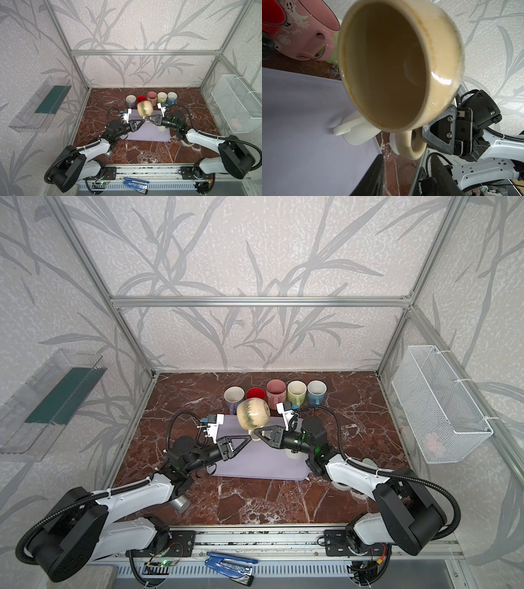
| the white mug at (357, 132) L-R distance from jaws | Left 0.119 meters. |
| distance from camera to the white mug at (357, 132) | 0.261 meters. |
